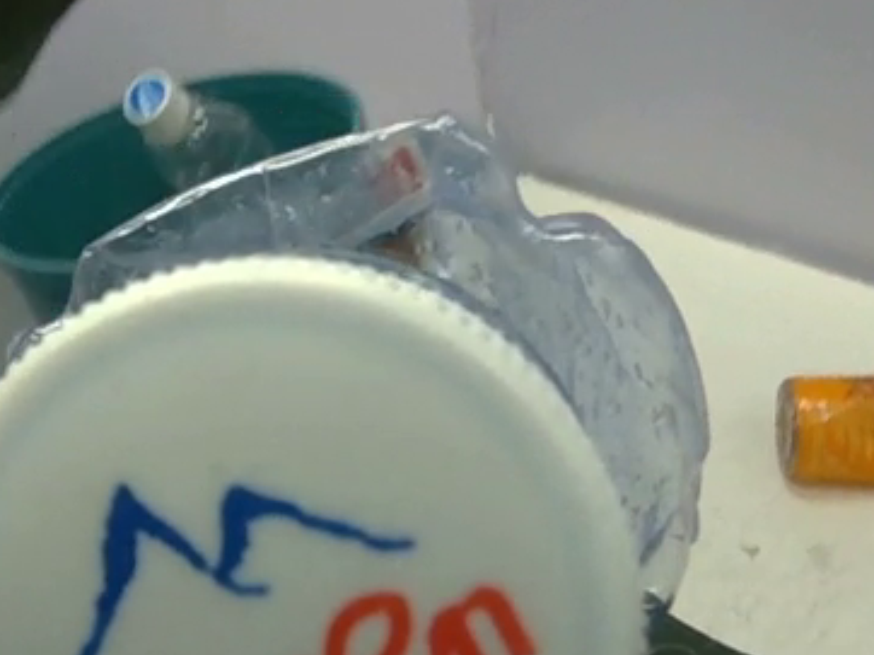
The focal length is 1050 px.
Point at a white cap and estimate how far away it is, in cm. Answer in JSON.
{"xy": [155, 97], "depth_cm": 56.9}
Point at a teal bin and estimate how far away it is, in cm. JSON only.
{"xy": [85, 182], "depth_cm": 73.0}
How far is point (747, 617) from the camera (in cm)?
59.8
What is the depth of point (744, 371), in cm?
76.0
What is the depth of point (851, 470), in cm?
63.6
